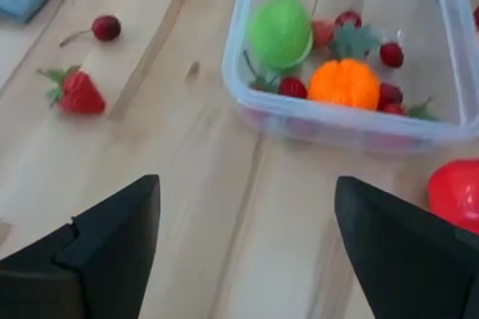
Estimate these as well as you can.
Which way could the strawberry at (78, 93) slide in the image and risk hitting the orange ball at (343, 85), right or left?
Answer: Right
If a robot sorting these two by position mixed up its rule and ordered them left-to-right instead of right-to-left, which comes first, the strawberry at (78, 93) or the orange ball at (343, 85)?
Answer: The strawberry
